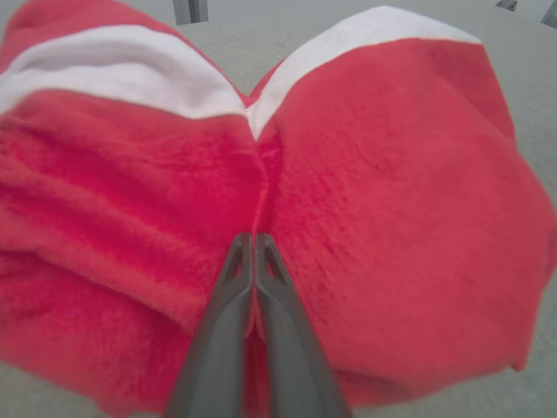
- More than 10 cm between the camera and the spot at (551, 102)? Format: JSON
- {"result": true}
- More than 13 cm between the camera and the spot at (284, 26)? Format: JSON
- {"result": true}
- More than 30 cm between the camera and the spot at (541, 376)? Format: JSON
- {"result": false}
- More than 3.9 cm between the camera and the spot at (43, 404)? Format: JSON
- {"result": true}
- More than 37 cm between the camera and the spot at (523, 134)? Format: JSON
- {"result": false}
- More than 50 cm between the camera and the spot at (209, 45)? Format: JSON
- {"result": false}
